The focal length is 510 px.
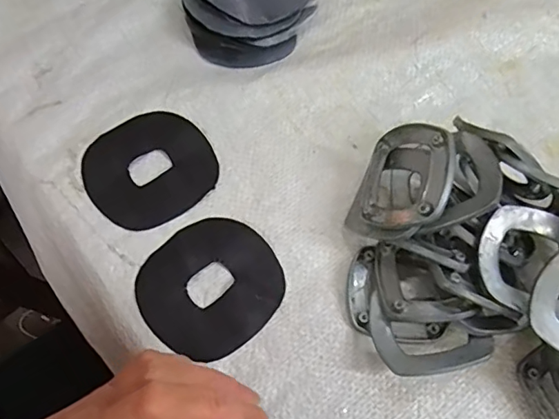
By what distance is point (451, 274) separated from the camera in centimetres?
26.7

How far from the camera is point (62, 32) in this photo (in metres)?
0.377

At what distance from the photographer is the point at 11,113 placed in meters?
0.346

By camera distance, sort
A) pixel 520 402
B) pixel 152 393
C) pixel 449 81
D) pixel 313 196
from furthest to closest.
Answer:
pixel 449 81, pixel 313 196, pixel 520 402, pixel 152 393

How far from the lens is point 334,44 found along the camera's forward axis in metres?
0.379

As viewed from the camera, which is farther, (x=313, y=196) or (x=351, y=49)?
(x=351, y=49)

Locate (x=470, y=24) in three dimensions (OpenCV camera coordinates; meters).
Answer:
(0.141, -0.137, 0.376)

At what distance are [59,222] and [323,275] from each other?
167 mm

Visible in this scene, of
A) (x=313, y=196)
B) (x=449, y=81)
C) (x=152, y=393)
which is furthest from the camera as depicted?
(x=449, y=81)

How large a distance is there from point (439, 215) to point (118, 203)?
0.635ft

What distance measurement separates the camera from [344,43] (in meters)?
0.380

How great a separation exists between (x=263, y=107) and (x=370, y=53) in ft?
0.296

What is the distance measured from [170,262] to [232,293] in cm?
4.2

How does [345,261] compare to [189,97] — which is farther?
[189,97]

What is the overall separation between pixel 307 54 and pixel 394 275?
0.580ft

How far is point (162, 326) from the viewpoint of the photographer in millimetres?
290

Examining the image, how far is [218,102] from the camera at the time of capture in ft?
1.171

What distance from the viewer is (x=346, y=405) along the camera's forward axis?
277 millimetres

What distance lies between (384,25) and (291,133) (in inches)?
4.69

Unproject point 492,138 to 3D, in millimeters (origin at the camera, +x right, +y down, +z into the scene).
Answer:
(115, -38, 275)

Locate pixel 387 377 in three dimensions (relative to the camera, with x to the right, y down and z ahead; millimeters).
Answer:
(60, 94, 284)

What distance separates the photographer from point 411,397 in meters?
0.280
